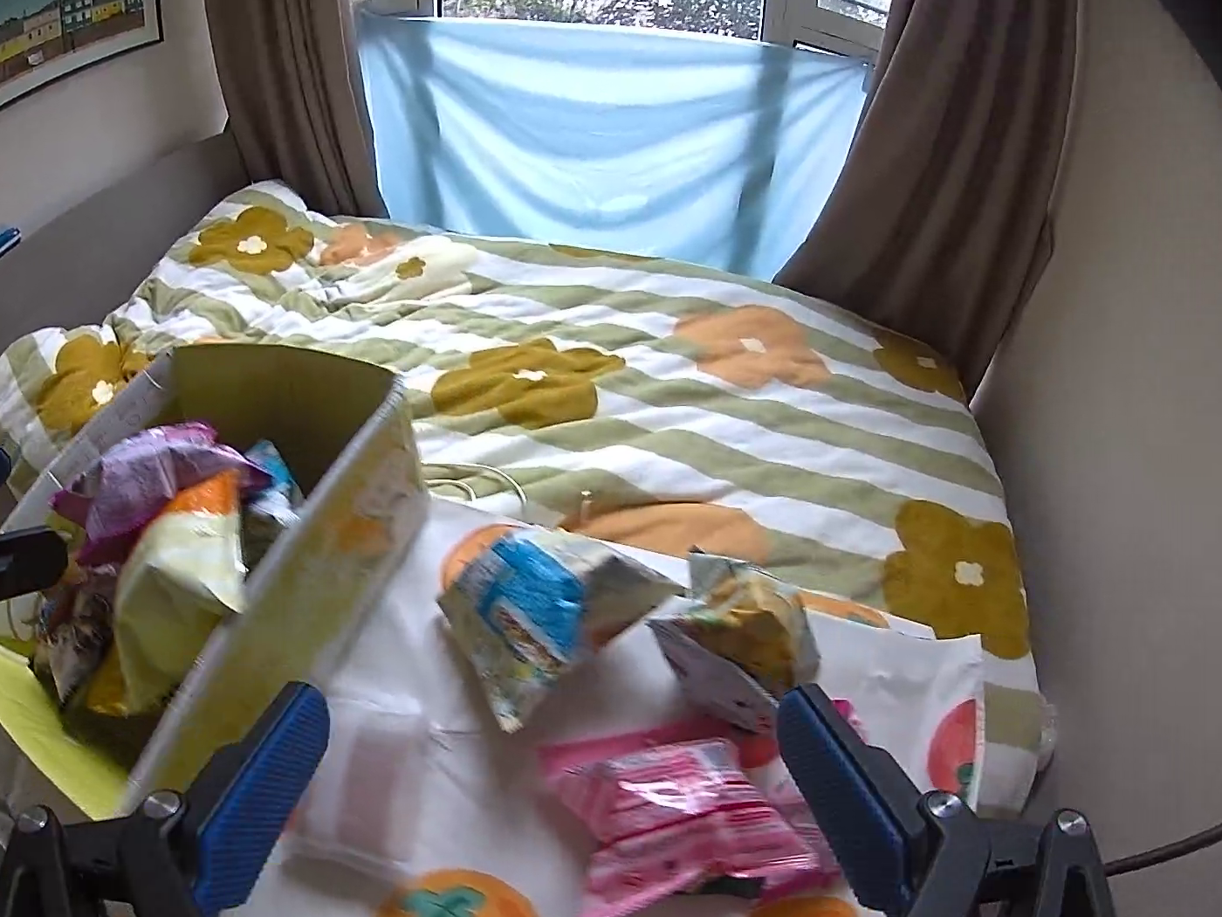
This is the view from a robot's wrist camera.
Operator: The yellow-green cardboard box @ (302,607) would vanish from the frame earliest under a pan in which direction, left or right?
Robot: right
Operator: If the camera swivels sideways, in which direction, left or right, does the yellow-green cardboard box @ (302,607) get centred before it is lost?
Robot: left
